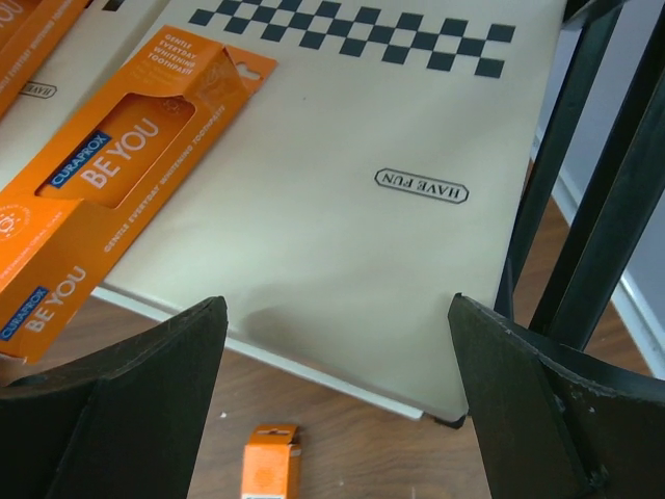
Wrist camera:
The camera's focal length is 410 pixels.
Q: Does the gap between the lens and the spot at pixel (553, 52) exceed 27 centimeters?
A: No.
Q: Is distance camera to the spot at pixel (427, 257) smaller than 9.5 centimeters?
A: No.
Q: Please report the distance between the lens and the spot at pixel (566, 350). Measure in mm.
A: Maybe 94 millimeters.
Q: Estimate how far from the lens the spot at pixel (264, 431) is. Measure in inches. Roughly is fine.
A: I'd estimate 14 inches.
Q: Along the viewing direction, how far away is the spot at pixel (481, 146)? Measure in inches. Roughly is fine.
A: The spot at pixel (481, 146) sits about 7 inches away.
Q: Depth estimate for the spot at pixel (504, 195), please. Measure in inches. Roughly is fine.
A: 7 inches.
